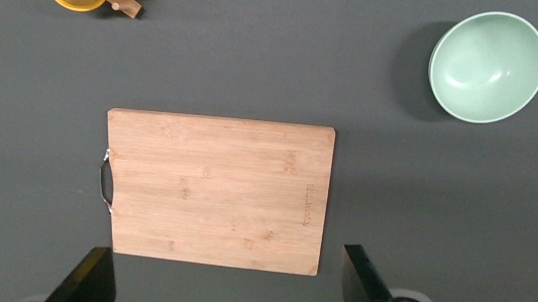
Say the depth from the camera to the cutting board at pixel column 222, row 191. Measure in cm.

58.6

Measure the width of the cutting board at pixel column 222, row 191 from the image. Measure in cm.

32.8

